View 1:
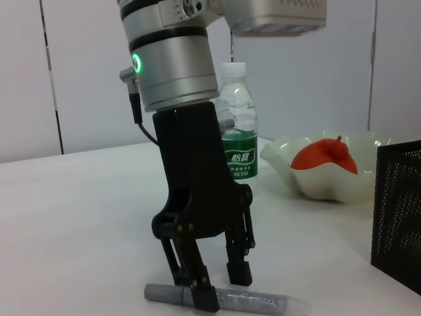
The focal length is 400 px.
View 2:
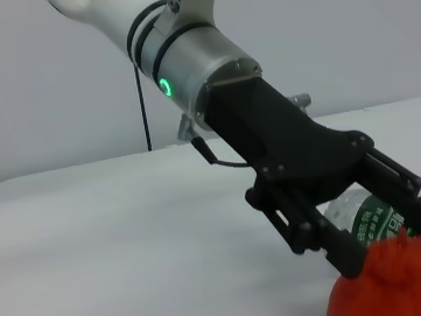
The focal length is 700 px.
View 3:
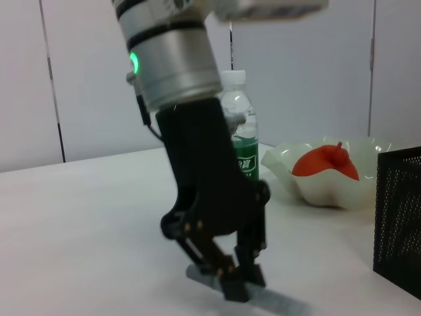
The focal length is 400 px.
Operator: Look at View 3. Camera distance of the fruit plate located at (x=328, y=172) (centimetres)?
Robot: About 45.3 centimeters
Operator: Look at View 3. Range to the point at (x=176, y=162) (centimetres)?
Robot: About 25.1 centimeters
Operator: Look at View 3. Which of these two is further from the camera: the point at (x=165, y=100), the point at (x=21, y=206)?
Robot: The point at (x=21, y=206)
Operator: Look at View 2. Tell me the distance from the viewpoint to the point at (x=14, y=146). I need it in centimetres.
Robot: About 84.7 centimeters
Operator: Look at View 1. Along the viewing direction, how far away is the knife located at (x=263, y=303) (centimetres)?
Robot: About 29.8 centimeters
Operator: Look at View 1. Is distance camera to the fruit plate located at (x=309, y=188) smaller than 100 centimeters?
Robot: Yes
